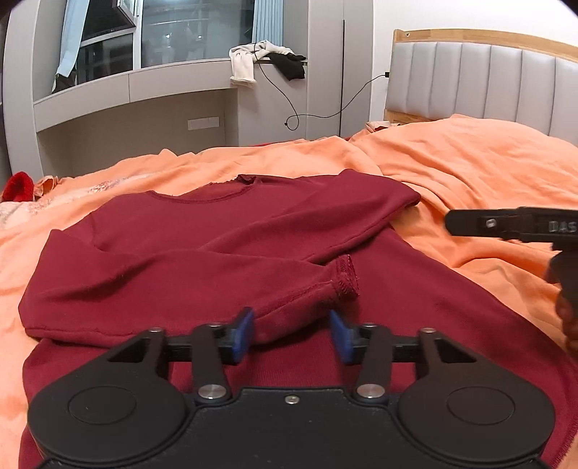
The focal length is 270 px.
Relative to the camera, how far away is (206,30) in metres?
1.700

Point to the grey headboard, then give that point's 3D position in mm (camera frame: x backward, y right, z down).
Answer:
(488, 79), at (-740, 806, -707)

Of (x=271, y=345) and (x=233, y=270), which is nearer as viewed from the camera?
(x=271, y=345)

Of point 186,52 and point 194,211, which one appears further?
point 186,52

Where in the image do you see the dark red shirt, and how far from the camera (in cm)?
[253, 224], 27.0 cm

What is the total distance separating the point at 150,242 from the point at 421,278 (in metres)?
0.272

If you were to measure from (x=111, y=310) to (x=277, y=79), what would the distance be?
5.623ft

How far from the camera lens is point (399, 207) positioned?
311mm

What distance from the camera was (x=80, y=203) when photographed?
35.2cm

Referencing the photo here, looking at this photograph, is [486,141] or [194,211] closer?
[194,211]

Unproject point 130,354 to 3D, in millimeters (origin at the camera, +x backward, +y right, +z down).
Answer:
(-80, -60, 38)

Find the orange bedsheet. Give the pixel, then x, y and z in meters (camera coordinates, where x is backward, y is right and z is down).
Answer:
(470, 173), at (-0.421, 0.331, -0.143)

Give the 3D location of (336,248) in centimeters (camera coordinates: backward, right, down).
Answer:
(-26.1, 4.0, -0.1)

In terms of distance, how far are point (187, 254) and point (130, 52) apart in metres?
2.396

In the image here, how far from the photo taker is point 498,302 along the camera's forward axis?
18.7 centimetres

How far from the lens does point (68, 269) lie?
0.208m

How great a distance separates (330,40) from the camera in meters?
1.443

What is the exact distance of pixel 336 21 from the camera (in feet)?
4.507

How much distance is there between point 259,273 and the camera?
222 mm

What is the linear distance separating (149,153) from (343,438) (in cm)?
229.0
